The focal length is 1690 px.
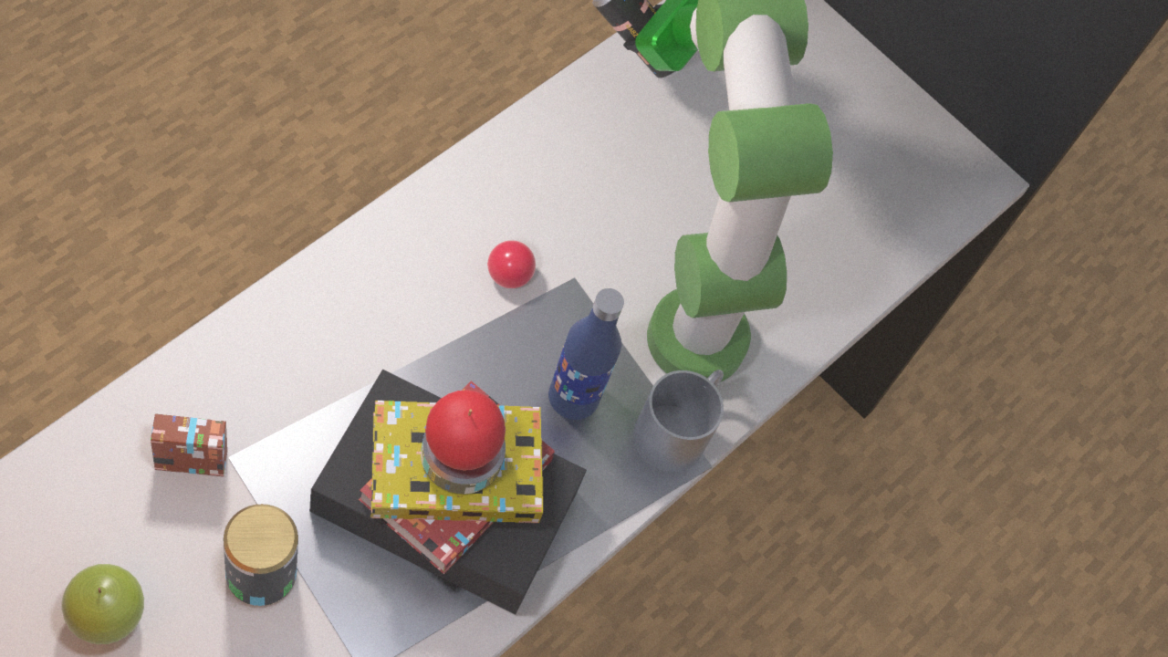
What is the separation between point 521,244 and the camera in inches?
77.58

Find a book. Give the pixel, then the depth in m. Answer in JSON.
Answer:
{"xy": [431, 502], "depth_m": 1.724}

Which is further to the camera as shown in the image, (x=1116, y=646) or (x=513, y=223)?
(x=1116, y=646)

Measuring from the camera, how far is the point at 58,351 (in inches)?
104.00

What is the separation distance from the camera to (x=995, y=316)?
2964 millimetres

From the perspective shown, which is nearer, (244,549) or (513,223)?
(244,549)

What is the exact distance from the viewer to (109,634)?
1682mm

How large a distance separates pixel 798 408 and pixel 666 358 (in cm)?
90.4

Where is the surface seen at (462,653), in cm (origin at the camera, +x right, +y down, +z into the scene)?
(-12.9, 34.4, 178.5)

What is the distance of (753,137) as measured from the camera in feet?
5.41

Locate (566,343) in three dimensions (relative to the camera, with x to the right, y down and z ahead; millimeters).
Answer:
(-19, 16, 1825)

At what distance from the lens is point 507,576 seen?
5.776ft

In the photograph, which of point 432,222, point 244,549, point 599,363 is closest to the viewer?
point 244,549

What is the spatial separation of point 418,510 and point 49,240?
126.5 cm

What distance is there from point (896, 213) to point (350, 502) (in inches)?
31.93

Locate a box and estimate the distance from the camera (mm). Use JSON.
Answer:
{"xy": [189, 444], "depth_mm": 1758}

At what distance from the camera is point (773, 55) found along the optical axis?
1.77m

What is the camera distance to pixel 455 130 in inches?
116.40

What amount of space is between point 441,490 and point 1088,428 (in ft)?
5.04
